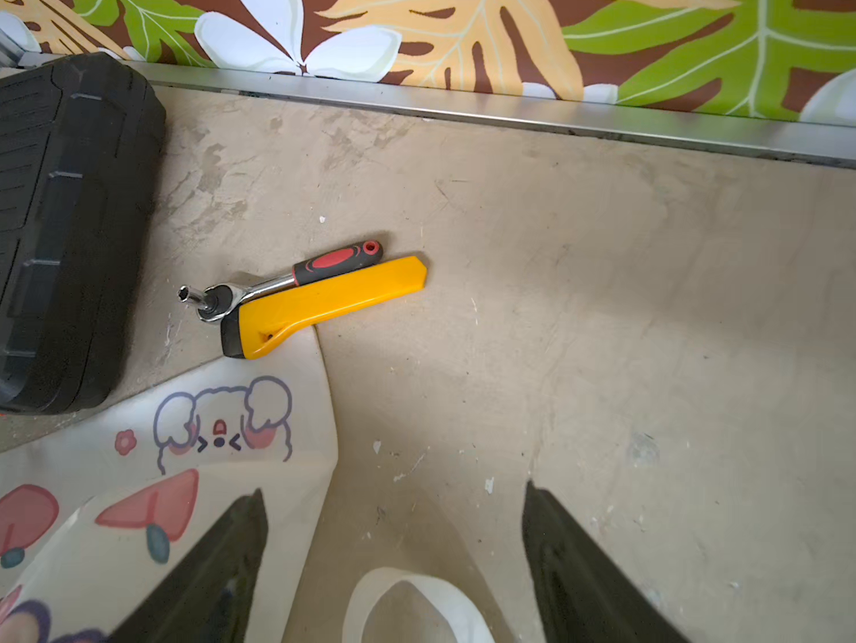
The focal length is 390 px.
gripper too close to the ratchet at (284, 279). which way should it move sideways, left or right?
[1] right
[2] left
1
As seen in the frame, on which horizontal side of the yellow knife at (326, 301) are the fingertips?
[1] left
[2] right
2
